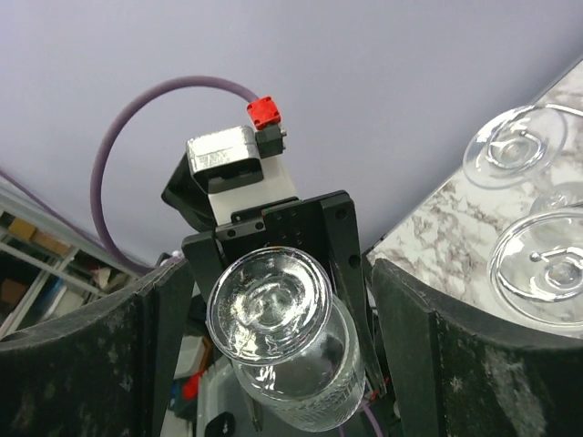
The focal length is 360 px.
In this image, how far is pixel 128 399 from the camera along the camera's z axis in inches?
3.65

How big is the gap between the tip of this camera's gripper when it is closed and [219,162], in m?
0.09

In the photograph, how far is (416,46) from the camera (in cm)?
65.1

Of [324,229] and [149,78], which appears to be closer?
[324,229]

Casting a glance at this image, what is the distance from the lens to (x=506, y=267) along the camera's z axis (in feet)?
0.68

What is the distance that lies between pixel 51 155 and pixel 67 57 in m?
0.17

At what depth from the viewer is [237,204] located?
0.810 ft

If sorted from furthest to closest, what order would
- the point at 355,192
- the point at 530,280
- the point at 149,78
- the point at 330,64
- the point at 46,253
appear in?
1. the point at 46,253
2. the point at 355,192
3. the point at 330,64
4. the point at 149,78
5. the point at 530,280

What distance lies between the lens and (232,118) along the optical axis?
0.65 m

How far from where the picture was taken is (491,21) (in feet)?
2.15

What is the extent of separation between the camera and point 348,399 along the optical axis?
0.602 ft

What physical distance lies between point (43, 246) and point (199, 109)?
2197 millimetres

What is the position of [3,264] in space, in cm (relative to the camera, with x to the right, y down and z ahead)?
(-183.8, 27.4, 222.5)

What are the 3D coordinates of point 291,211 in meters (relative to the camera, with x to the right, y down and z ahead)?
(-0.002, -0.006, 0.239)

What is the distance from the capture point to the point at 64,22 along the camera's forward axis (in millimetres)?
535

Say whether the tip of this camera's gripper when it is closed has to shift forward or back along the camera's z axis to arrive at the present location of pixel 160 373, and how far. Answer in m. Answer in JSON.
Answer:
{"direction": "back", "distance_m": 0.036}

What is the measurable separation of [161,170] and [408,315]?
0.65 meters

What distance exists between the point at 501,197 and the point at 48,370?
0.71m

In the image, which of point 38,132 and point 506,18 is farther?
point 506,18

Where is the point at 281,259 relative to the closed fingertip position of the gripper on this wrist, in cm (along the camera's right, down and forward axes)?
(0.0, -0.2, 1.0)

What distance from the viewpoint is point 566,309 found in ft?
0.59

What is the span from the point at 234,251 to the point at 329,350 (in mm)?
107

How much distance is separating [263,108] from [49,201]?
61.6 cm

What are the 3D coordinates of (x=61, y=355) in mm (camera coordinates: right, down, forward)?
(-44, 26, 67)

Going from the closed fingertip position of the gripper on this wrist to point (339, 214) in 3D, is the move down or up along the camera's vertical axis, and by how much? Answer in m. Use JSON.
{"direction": "up", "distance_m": 0.024}

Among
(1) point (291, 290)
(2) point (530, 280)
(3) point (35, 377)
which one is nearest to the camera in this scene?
(3) point (35, 377)
